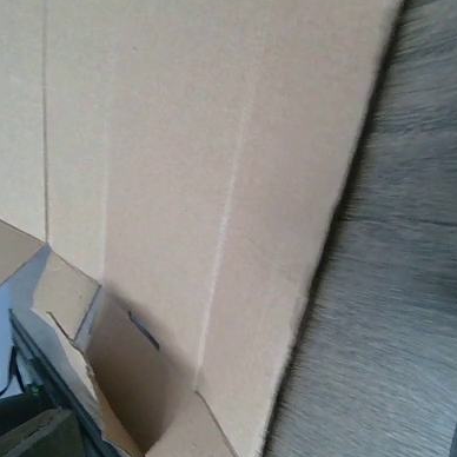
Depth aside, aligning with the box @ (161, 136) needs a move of 4.3 centimetres to the left and 4.3 centimetres up.
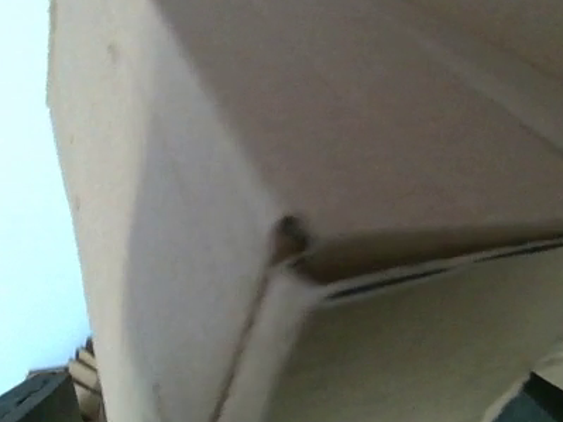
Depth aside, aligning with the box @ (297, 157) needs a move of 0.1 centimetres to the right and 5.1 centimetres up.
